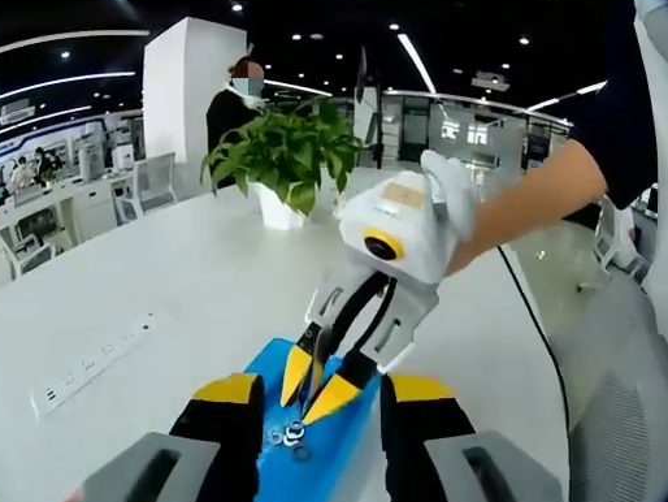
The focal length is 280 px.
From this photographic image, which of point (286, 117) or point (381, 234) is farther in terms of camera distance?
point (286, 117)

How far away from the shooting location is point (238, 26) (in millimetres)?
2635

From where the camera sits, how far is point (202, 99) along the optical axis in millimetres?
2515

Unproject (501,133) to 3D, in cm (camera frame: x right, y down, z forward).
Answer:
(349.4, -242.2, 454.9)

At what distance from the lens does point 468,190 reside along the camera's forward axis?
14.0 cm

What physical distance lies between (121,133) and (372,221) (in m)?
6.040

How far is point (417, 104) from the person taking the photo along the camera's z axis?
509.6 cm

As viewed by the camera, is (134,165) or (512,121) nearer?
(134,165)

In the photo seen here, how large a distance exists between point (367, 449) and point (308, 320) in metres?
0.145

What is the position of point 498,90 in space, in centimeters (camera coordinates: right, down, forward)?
(343.9, -328.7, 419.2)

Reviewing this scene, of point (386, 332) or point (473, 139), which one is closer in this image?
point (386, 332)

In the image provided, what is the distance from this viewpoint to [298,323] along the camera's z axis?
0.381 m

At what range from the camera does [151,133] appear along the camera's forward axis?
104.75 inches

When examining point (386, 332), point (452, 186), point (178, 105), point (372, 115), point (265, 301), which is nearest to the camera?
point (452, 186)

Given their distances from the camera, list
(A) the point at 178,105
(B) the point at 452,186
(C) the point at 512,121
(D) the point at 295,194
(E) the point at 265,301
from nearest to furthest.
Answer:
(B) the point at 452,186 < (E) the point at 265,301 < (D) the point at 295,194 < (A) the point at 178,105 < (C) the point at 512,121

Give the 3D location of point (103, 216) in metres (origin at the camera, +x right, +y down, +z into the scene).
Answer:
(-1.984, -0.303, 1.737)

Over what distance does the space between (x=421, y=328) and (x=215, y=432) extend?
35.5 centimetres

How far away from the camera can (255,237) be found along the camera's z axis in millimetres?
661

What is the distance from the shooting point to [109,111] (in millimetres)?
3491

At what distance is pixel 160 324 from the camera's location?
13.70 inches

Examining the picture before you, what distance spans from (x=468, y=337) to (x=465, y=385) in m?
0.091

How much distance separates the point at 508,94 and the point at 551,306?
4800 mm

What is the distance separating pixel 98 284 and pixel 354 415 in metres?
0.562
